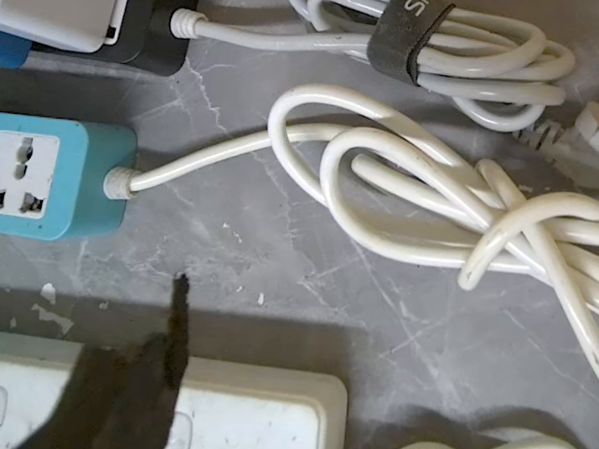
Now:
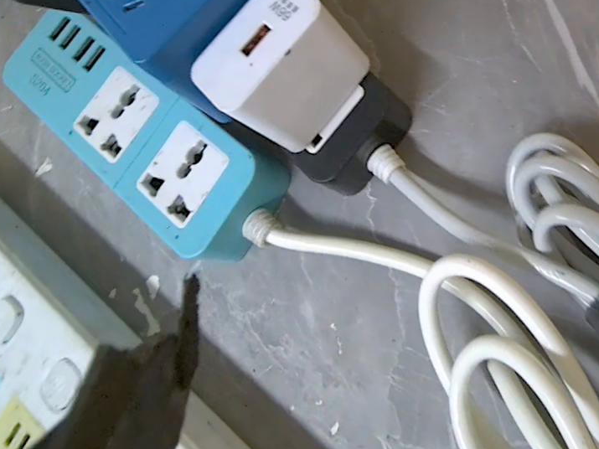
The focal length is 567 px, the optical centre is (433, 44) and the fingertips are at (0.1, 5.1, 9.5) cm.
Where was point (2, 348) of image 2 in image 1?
out of view
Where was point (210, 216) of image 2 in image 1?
[64, 191]
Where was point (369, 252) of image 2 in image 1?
[228, 148]
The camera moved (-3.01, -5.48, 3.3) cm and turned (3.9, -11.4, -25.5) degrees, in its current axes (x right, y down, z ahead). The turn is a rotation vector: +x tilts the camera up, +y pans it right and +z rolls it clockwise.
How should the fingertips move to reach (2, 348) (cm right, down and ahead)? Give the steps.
In image 1: out of view, so can't triangulate
Depth ≈ 24.0 cm
Right of the camera ≈ -18.4 cm
Down from the camera ≈ 12.0 cm
Offset = (right, down, depth) − fingertips = (-18.4, 12.0, 24.0) − (0.1, 5.1, 9.5) = (-18.5, 6.9, 14.5) cm
Between the fingers? no
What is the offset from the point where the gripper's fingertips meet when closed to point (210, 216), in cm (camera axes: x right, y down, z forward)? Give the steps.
In image 1: (64, 191)
Lens distortion: small
Without the rotation = (64, 191) rotated by (-3.9, 11.4, 25.5) degrees = (171, 79)
Parallax in y = 79 − 216 = -137 px
Pixels from centre = 79 − 44 = 35 px
Depth = (focal length × move down − pixels from centre × move ahead) / parallax = (567 × (-5.48) − 35 × 3.3) / (-137) = (-3107.16 − 115.5) / (-137) = -3222.66 / (-137) = 23.5 cm
Right of the camera ≈ -9.3 cm
Down from the camera ≈ 6.7 cm
Offset = (right, down, depth) − fingertips = (-9.3, 6.7, 23.5) − (0.1, 5.1, 9.5) = (-9.4, 1.6, 14.0) cm
Between the fingers? no
